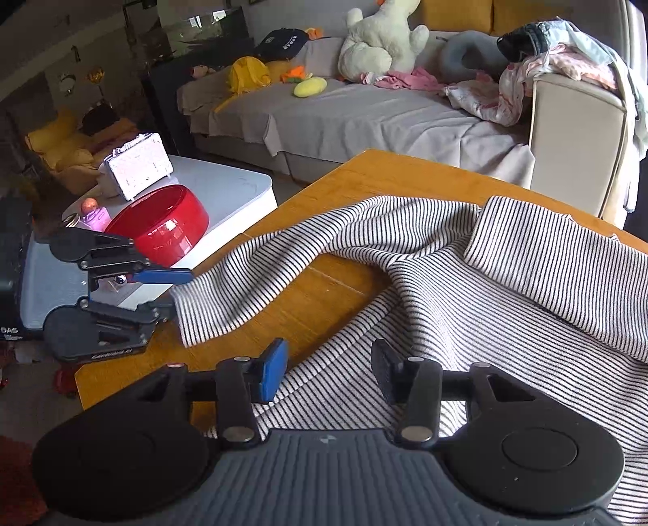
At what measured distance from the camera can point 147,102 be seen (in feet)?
6.656

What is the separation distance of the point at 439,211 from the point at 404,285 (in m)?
0.118

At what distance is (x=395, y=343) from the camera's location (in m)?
0.206

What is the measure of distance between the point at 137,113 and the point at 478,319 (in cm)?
318.3

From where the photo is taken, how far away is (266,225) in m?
0.358

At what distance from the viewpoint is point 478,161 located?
2.248 feet

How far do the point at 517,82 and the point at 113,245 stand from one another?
87.2cm

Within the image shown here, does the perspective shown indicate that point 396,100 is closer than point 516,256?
No

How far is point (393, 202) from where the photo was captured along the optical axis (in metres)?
0.296

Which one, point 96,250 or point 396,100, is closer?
point 96,250

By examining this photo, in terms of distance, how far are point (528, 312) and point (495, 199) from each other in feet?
0.371

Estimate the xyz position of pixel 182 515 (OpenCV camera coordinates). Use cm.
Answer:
(-2.3, 3.8, 3.2)

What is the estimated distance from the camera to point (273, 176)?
5.171 ft

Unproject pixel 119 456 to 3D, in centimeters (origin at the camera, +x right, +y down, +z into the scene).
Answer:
(-4.0, 3.5, 4.0)

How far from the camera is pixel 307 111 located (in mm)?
1102

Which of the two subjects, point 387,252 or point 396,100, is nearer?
point 387,252

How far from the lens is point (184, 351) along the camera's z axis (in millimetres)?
240
